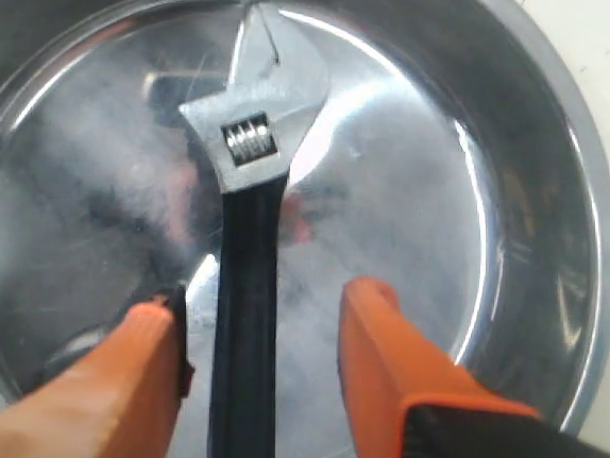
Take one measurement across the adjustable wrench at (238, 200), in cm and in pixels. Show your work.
Physical span ≈ 13.1 cm
Edge pixels: (212, 376), (268, 5)
Apparent span = √((268 − 212)² + (376 − 5)²) = 375 px
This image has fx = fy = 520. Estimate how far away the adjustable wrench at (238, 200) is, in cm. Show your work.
Distance from the camera = focal length × physical span ÷ apparent span = 520 × 13.1 ÷ 375 = 18.2 cm
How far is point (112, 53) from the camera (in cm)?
17.5
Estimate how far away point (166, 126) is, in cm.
18.3
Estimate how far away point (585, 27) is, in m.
0.188
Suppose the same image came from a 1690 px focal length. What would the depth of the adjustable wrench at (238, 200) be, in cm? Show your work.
Distance from the camera = focal length × physical span ÷ apparent span = 1690 × 13.1 ÷ 375 = 59.0 cm
